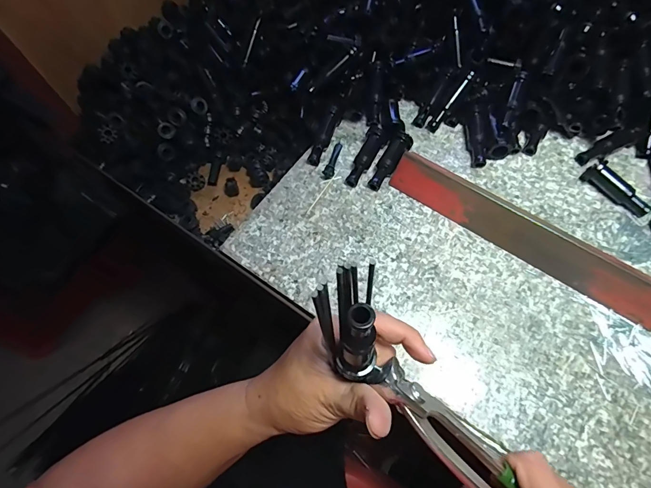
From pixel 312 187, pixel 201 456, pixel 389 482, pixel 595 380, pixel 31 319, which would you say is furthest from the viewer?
pixel 31 319

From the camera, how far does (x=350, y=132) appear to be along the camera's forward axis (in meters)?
0.43

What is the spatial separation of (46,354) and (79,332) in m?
0.10

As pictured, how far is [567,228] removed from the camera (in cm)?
36.1

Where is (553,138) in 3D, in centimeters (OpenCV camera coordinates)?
(25.1, -11.6, 40.9)

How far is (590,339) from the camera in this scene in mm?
315

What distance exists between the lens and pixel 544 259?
1.113ft

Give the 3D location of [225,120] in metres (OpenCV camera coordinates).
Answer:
(-0.112, -0.138, 0.427)

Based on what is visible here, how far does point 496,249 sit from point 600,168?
5.28 inches

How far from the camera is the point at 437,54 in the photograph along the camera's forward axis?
0.43 metres

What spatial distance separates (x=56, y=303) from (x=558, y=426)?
4.096 feet

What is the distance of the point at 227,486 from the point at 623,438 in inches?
15.70

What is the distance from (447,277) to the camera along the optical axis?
1.130ft

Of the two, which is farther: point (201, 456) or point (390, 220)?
point (390, 220)

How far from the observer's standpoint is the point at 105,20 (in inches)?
17.09

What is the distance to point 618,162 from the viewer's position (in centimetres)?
39.1

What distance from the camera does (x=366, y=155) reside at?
393mm

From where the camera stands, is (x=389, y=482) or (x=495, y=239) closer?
(x=495, y=239)

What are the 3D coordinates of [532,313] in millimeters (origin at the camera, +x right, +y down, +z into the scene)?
(181, 61, 327)

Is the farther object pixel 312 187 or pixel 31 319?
pixel 31 319

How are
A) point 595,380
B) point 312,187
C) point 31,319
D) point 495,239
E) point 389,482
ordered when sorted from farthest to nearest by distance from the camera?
point 31,319, point 389,482, point 312,187, point 495,239, point 595,380

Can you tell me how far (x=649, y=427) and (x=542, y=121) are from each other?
0.30 meters
